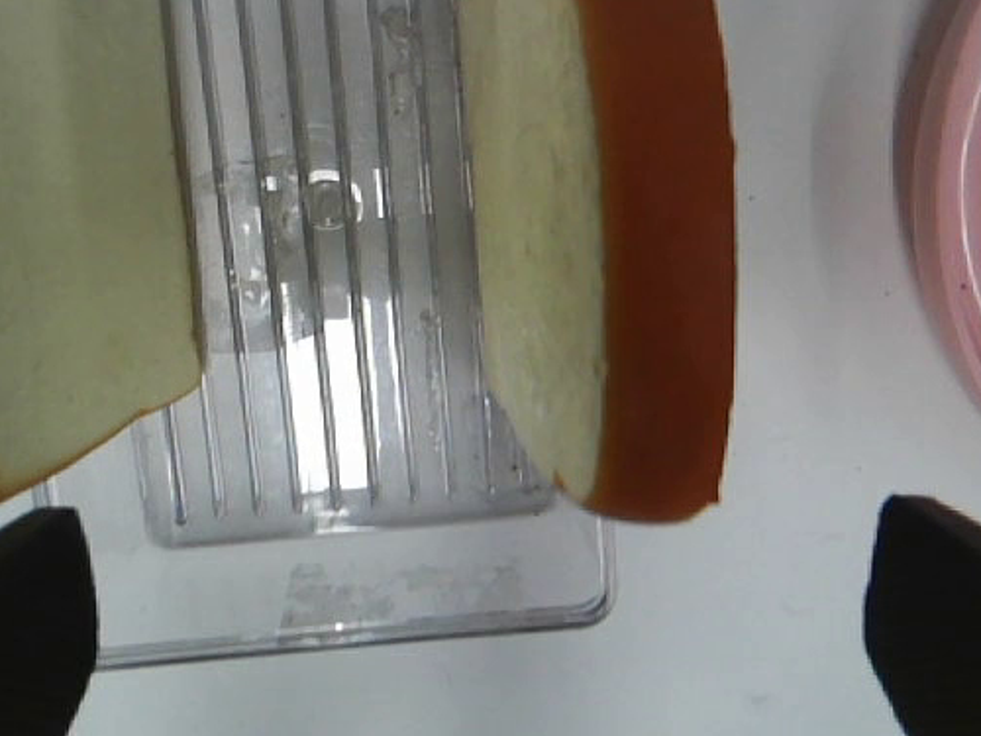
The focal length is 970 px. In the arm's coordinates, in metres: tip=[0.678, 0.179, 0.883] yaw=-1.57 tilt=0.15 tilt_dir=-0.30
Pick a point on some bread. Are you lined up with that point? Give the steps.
Bread: pixel (24, 260)
Where the gripper would land: (445, 312)
Error right in the picture ≈ -0.080 m
Error up in the picture ≈ 0.027 m
Picture right, in the arm's axes = (cos(yaw), sin(yaw)) = (cos(-1.57), sin(-1.57)) = (0.001, -1.000)
Picture up, in the arm's axes = (-sin(yaw), cos(yaw)) = (1.000, 0.001)
Move = error right * picture right + error up * picture up = -0.080 * (0.001, -1.000) + 0.027 * (1.000, 0.001) = (0.027, 0.080) m
New position = tip + move = (0.678, 0.179) + (0.027, 0.080) = (0.705, 0.259) m
Distance to move = sqrt(0.027^2 + 0.080^2) = 0.084 m
Lined up (within 0.02 m)? 0.084 >= 0.02, so no
